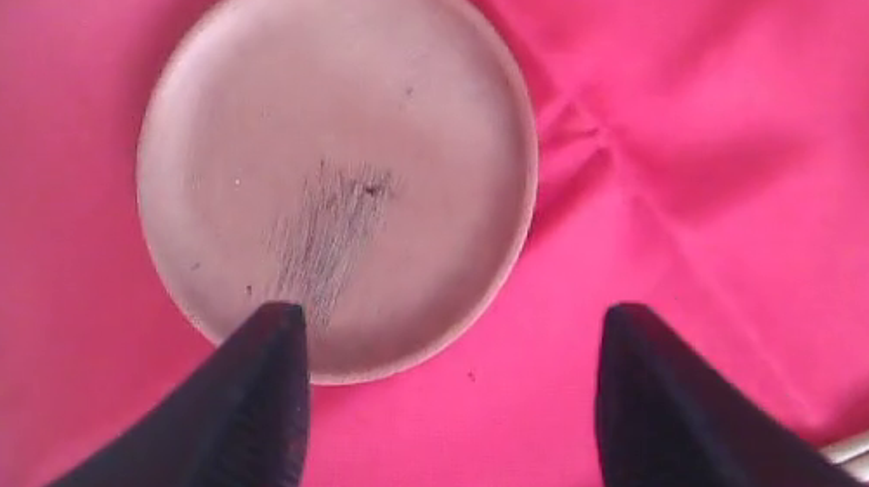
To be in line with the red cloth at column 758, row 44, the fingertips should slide 0.100 m right.
